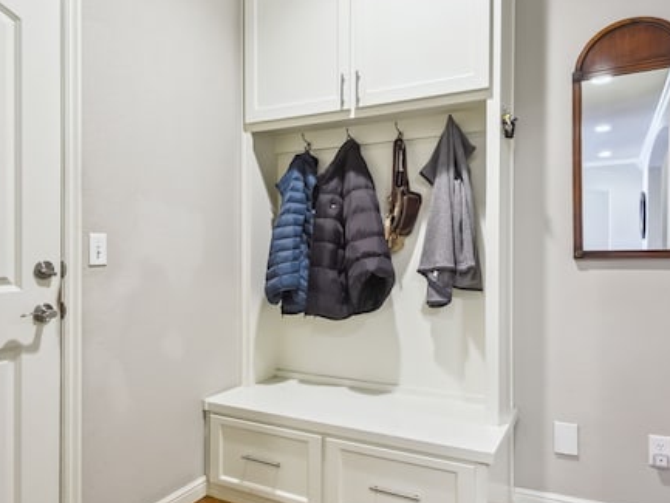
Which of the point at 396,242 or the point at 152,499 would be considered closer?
the point at 152,499

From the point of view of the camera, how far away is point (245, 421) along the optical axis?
2.10 metres

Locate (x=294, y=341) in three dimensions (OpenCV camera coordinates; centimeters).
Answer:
(-21, 47, 258)

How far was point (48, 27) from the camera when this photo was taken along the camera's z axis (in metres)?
1.53

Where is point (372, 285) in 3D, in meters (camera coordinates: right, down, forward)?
(0.16, 0.15, 2.21)

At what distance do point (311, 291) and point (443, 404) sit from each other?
0.76 m

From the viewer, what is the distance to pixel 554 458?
2.10m

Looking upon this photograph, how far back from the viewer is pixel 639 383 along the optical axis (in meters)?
1.98

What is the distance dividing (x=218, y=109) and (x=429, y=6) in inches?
39.3

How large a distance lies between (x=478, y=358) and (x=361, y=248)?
70 cm

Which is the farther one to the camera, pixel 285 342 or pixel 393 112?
pixel 285 342

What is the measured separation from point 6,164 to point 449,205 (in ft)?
5.10

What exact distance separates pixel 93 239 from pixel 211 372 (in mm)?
851

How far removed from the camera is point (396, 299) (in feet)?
7.66

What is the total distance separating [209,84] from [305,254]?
0.88m

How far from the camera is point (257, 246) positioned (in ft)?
7.96

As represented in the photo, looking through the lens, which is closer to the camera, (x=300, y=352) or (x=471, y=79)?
(x=471, y=79)

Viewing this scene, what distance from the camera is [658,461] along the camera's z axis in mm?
1945

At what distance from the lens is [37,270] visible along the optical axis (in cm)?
151

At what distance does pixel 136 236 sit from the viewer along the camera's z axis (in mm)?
1842

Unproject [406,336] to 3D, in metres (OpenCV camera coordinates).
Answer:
(0.33, 0.39, 2.32)
